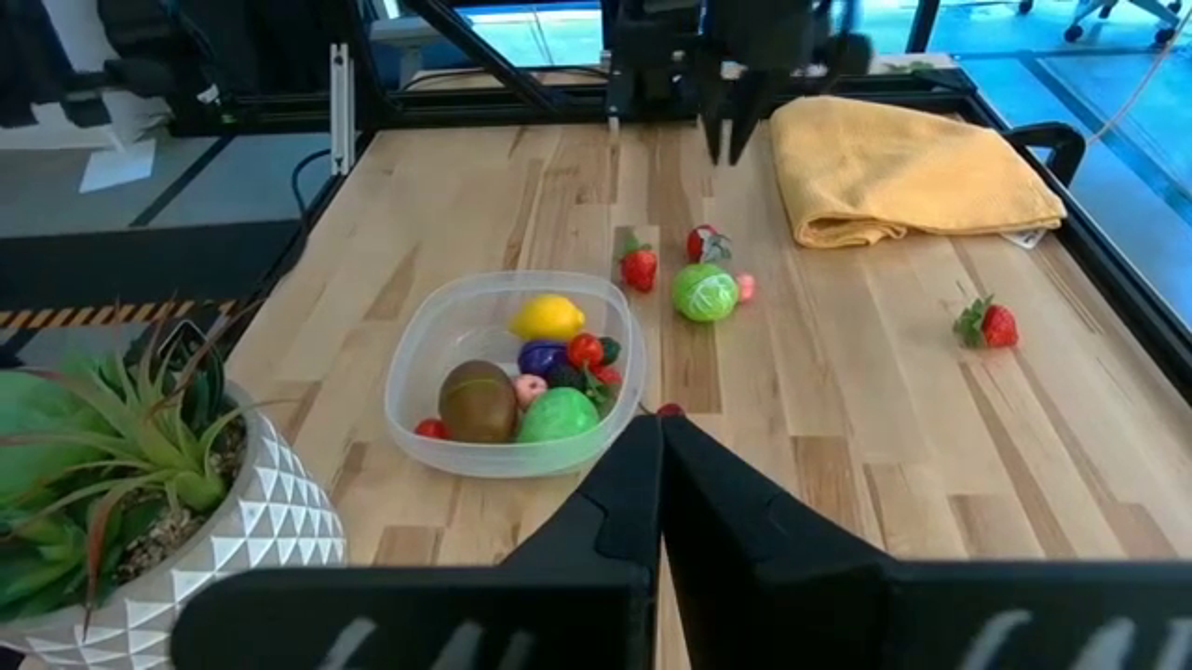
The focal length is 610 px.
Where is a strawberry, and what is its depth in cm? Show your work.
Location: (988, 328)
Edge pixels: (986, 296), (986, 345)
Apparent size = 345 - 296 = 49 px
Real size ≈ 3.7 cm
Distance from the camera = focal length × real size / apparent size = 610 × 3.7 / 49 = 46.1 cm
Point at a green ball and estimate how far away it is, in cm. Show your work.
Location: (704, 294)
Edge pixels: (673, 292), (738, 292)
Apparent size = 738 - 673 = 65 px
Real size ≈ 5.0 cm
Distance from the camera = focal length × real size / apparent size = 610 × 5.0 / 65 = 46.9 cm
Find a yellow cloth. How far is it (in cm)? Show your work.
Location: (887, 168)
Edge pixels: (777, 176), (1018, 155)
Apparent size = √((1018 - 777)² + (176 - 155)²) = 242 px
Real size ≈ 22.9 cm
Distance from the camera = focal length × real size / apparent size = 610 × 22.9 / 242 = 57.7 cm
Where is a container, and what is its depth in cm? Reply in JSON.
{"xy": [457, 332], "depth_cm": 49.8}
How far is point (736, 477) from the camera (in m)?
0.08
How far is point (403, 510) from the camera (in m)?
0.39
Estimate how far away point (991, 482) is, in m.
0.38
